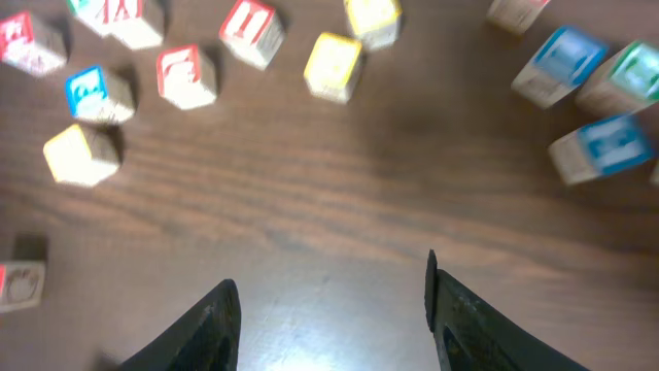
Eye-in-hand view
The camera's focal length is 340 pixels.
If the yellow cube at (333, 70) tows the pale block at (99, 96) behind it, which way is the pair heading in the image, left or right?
right
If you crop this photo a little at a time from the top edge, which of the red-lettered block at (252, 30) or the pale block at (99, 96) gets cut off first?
the red-lettered block
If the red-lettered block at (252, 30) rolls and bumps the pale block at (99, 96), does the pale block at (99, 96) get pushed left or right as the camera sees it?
left
